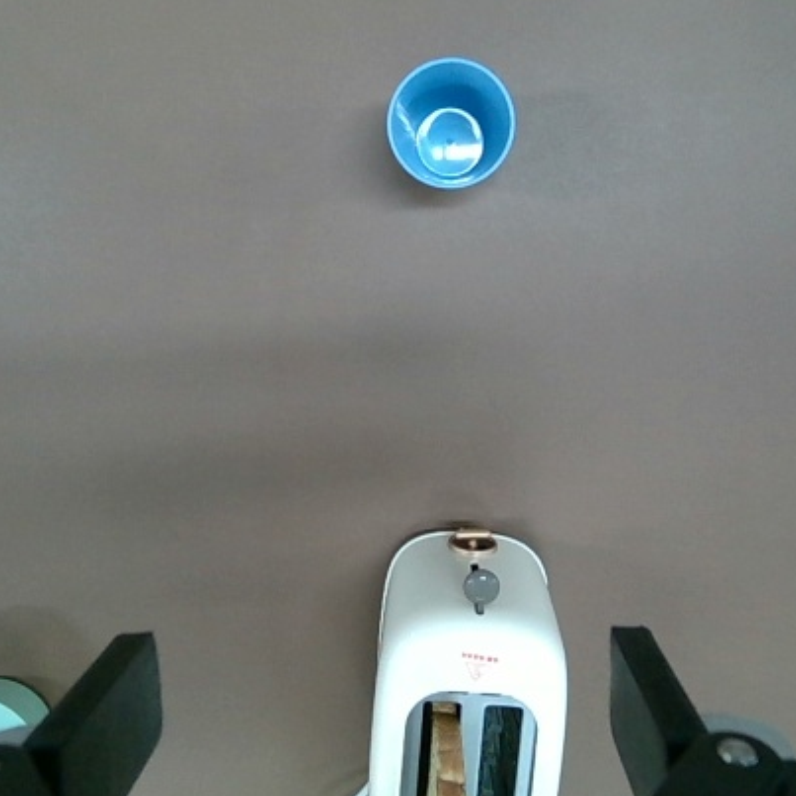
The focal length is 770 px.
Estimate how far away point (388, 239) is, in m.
0.610
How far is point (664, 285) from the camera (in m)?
0.610
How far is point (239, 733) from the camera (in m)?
0.693
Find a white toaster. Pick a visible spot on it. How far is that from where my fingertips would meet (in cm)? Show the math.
Where the fingertips would meet: at (385, 642), depth ~ 16.4 cm
White toaster: at (473, 658), depth ~ 50.0 cm
Forward = object depth - fingertip depth = 50.0 - 16.4 = 33.6 cm
Right of the fingertips ~ 3.5 cm
Down from the fingertips ~ 13.3 cm
Total distance = sqrt(forward**2 + right**2 + down**2) = sqrt(33.6**2 + 3.5**2 + 13.3**2) = 36.3 cm
